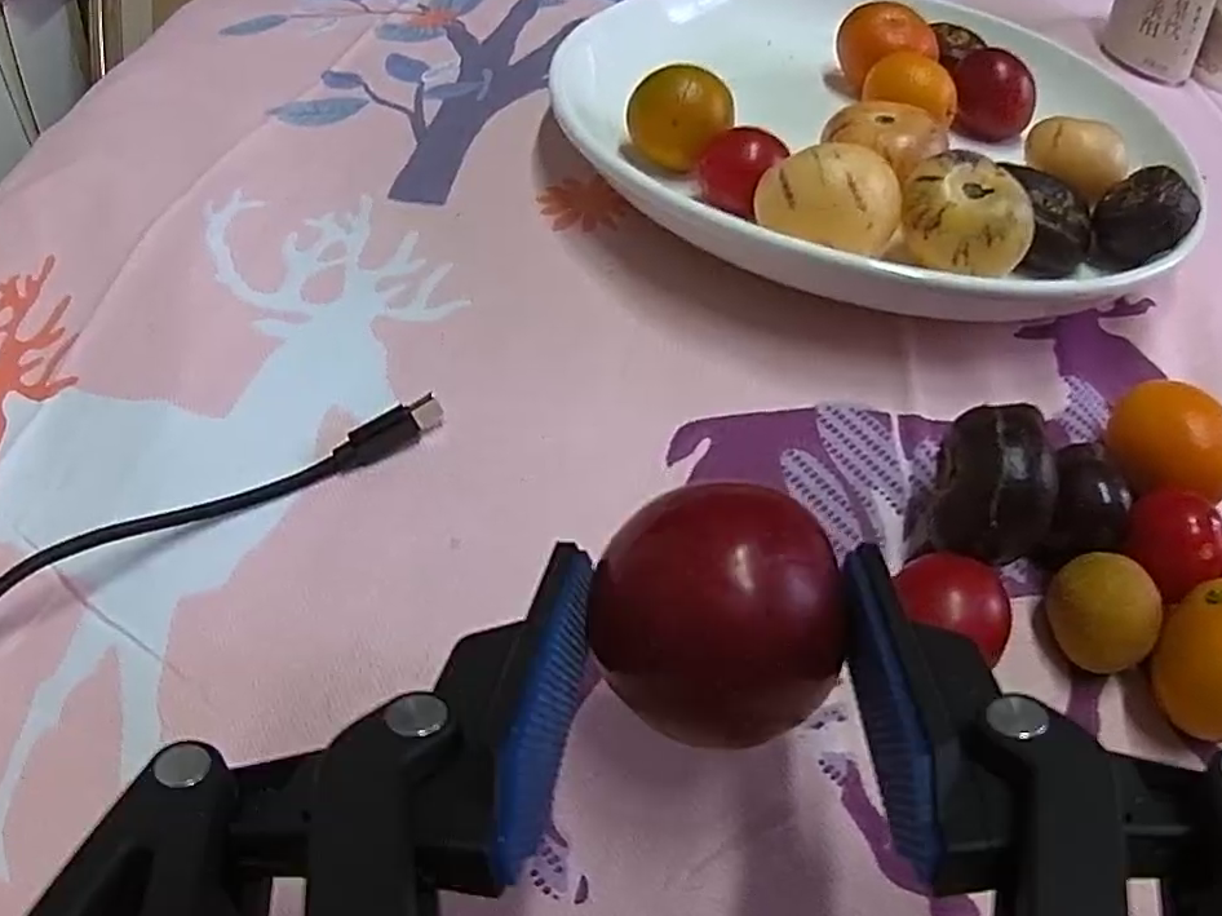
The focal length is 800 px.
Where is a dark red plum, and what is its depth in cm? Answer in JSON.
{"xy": [720, 614], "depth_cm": 10.1}
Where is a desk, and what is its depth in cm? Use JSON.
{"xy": [209, 142], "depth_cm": 27.3}
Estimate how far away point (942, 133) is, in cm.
25.3
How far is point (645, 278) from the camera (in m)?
0.242
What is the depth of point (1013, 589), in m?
0.176
